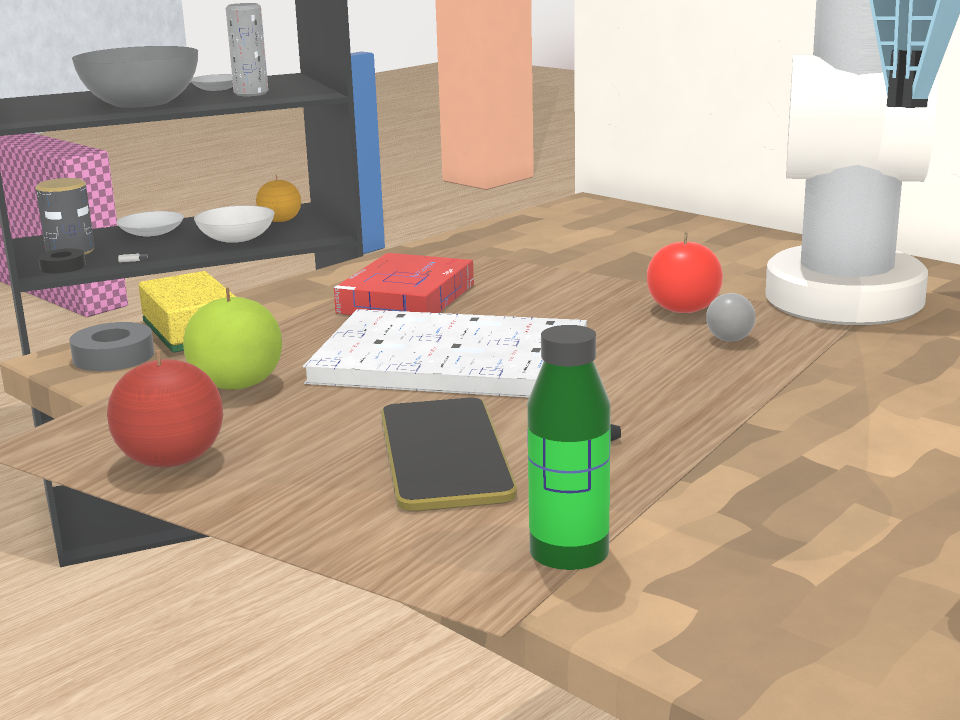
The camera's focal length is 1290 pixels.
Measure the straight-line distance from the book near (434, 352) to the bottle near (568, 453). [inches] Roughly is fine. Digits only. 13
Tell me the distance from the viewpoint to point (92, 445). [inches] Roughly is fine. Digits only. 36
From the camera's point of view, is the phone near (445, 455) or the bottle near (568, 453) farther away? phone
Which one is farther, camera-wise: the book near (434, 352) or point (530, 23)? point (530, 23)
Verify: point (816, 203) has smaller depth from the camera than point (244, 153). yes
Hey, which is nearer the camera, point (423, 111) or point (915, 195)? point (915, 195)
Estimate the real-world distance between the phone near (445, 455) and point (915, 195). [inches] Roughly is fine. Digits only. 25
